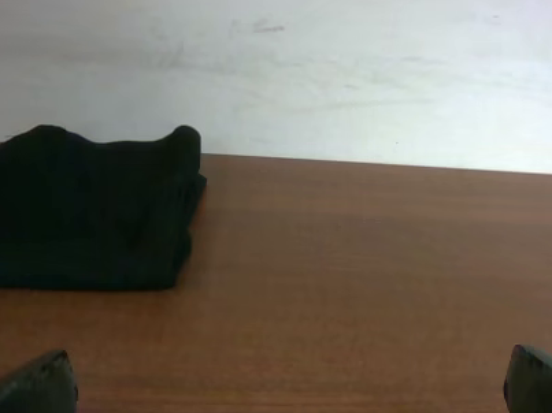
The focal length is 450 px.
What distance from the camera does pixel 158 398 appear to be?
287 millimetres

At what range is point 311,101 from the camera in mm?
592

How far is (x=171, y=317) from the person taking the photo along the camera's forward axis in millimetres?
353

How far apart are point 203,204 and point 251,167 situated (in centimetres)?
11.5

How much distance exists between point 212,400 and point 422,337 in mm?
167

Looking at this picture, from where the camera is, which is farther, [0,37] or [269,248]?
[0,37]

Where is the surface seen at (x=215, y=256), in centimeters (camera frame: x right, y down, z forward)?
(-5.7, 4.8, 42.7)

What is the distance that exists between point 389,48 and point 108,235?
397mm

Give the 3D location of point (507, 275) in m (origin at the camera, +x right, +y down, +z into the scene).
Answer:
(0.223, 0.067, 0.416)

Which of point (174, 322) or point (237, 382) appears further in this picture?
point (174, 322)

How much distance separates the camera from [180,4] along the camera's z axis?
54.2 centimetres

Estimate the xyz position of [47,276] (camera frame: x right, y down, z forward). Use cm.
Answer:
(-19.2, 5.9, 38.0)

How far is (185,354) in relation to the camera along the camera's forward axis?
32.0 centimetres

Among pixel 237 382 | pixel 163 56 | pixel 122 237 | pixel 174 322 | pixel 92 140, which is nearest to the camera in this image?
pixel 237 382

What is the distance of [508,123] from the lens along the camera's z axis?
0.59 meters

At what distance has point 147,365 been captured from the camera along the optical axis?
311 millimetres

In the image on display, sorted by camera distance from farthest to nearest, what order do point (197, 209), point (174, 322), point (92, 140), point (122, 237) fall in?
point (92, 140) → point (197, 209) → point (122, 237) → point (174, 322)

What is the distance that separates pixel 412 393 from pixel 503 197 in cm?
35.6

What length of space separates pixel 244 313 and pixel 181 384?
80 millimetres

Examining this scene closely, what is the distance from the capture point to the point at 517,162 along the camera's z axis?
616mm

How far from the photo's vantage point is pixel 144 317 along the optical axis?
0.35m

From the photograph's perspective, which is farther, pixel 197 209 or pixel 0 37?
pixel 0 37

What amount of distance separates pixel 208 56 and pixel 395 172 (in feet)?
0.95
